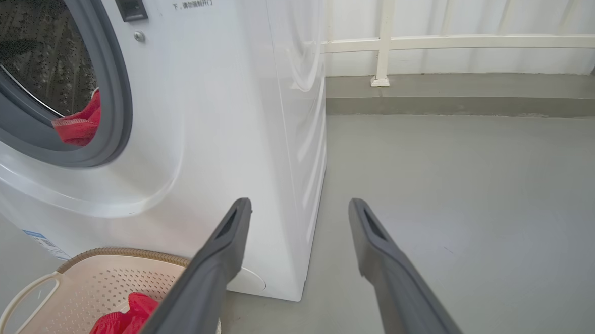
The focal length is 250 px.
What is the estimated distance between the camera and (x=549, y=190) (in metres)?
0.60

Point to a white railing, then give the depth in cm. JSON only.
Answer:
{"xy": [423, 42], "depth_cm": 86.0}

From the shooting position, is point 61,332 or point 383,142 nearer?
point 61,332

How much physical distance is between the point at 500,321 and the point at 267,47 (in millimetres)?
523

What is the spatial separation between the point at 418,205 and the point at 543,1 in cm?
86.0

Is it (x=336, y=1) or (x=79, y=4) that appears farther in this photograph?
(x=336, y=1)

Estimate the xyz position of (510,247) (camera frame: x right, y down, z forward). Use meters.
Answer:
(0.421, 0.159, 0.492)

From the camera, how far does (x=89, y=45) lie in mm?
198

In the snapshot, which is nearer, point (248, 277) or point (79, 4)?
point (79, 4)

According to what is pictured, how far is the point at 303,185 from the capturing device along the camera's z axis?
0.38m

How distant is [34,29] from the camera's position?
1.317 ft

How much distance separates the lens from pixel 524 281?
43.4 centimetres

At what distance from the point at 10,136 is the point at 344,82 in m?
0.99

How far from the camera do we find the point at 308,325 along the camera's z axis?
41.3 centimetres

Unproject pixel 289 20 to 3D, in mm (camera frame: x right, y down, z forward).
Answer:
(-8, -149, 249)

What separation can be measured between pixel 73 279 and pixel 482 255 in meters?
0.74

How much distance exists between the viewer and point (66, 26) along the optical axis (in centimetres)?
46.1

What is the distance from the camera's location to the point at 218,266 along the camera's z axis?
0.240 ft
